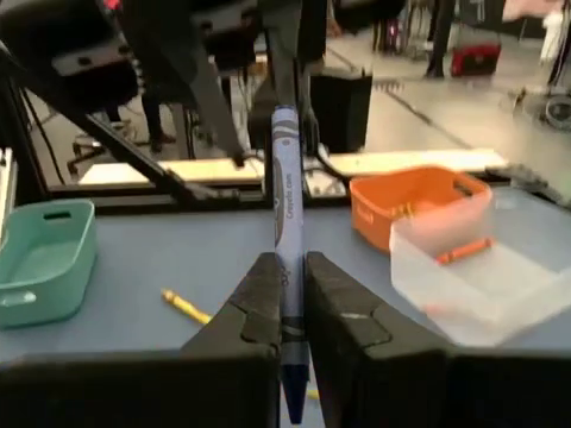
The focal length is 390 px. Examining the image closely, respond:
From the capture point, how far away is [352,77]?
2626mm

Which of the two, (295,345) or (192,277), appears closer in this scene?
(295,345)

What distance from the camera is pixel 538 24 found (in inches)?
163.45

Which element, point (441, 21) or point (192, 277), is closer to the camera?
point (192, 277)

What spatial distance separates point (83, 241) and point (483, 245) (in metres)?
0.457

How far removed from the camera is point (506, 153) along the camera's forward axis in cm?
293.0

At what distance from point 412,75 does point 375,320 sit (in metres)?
5.223

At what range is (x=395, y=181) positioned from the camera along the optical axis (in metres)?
0.539

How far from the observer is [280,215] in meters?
0.112

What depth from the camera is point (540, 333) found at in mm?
369

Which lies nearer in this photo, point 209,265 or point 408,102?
point 209,265

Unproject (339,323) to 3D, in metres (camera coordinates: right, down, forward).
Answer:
(0.010, 0.020, 0.073)

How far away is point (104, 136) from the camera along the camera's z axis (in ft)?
1.587

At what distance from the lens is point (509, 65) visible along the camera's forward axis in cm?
455.1

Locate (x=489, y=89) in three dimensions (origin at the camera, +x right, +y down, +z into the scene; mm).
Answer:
(2215, -1359, 4388)

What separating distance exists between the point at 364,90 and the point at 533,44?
2.886 metres

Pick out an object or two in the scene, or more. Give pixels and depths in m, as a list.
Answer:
- blue crayon (283, 177): 0.117 m

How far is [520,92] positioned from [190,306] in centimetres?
440.0
